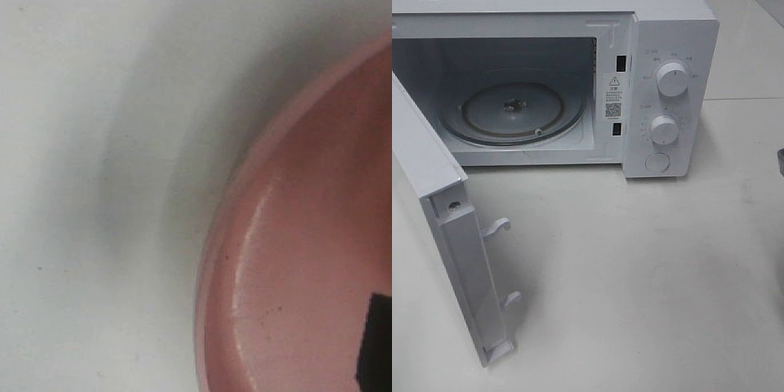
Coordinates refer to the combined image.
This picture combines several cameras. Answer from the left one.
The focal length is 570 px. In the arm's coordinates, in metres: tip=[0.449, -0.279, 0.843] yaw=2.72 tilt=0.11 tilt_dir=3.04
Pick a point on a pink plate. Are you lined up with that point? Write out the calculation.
Pink plate: at (293, 318)
Where the gripper would land: (123, 199)
Error right in the image ≈ 0.064 m
Error up in the image ≈ -0.048 m
Image right, in the arm's axes = (cos(yaw), sin(yaw)) = (cos(2.72), sin(2.72)) = (-0.912, 0.409)
Image up, in the arm's axes = (-sin(yaw), cos(yaw)) = (-0.409, -0.912)
Move = error right × image right + error up × image up = 0.064 × (-0.912, 0.409) + (-0.048) × (-0.409, -0.912) = (-0.039, 0.070) m
Target = tip + move = (0.449, -0.279) + (-0.039, 0.070) = (0.410, -0.209) m
Distance to move = √((-0.039)² + 0.070²) = 0.080 m
Lined up (within 0.02 m)? 0.080 ≥ 0.02, so no
